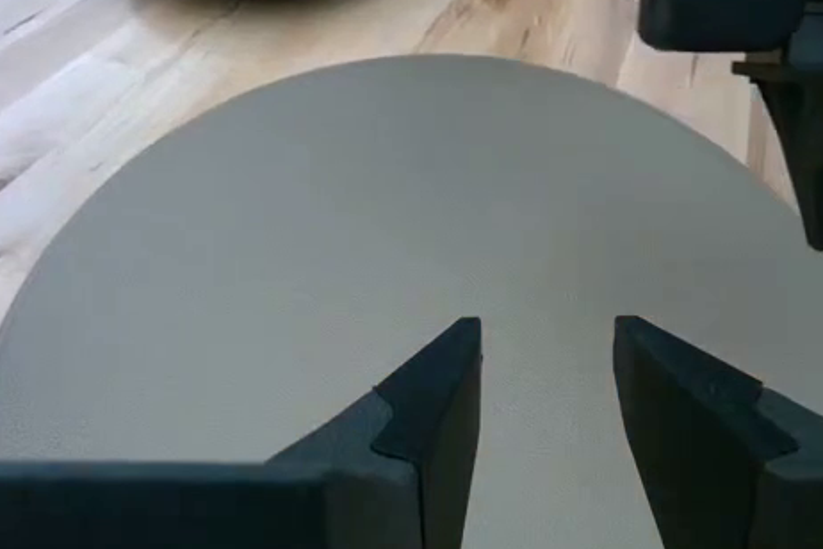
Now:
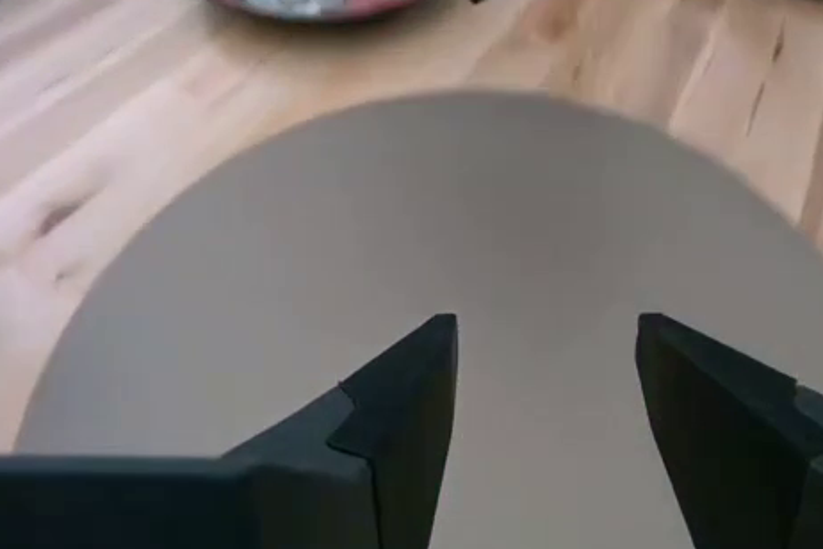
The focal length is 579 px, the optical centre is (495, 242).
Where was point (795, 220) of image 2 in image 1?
[741, 163]
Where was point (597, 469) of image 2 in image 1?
[589, 398]
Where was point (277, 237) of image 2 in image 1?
[238, 204]
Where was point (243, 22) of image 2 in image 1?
out of view
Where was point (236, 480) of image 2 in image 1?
on the gripper
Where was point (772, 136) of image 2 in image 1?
[712, 90]
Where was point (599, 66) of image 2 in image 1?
[545, 31]
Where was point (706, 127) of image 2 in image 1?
[652, 84]
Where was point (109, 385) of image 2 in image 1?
[69, 363]
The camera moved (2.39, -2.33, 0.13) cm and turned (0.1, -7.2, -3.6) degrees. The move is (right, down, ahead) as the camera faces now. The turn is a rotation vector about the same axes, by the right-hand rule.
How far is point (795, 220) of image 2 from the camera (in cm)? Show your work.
Same point in image 1: (741, 163)
Lens distortion: small
Without the rotation = (741, 163) rotated by (-0.1, 7.2, 3.6) degrees = (837, 178)
Disparity in x = 837 − 795 = 42 px
Pixels from centre = 837 − 495 = 342 px
Depth = (focal length × move right − pixels from centre × move ahead) / disparity = (579 × 2.39 − 342 × 0.13) / 42 = (1383.81 − 44.46) / 42 = 1339.35 / 42 = 31.9 cm
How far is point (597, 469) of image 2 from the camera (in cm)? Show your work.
Same point in image 1: (589, 398)
Lens distortion: small
Without the rotation = (589, 398) rotated by (-0.1, 7.2, 3.6) degrees = (655, 412)
Disparity in x = 655 − 597 = 58 px
Pixels from centre = 655 − 495 = 160 px
Depth = (focal length × move right − pixels from centre × move ahead) / disparity = (579 × 2.39 − 160 × 0.13) / 58 = (1383.81 − 20.8) / 58 = 1363.01 / 58 = 23.5 cm
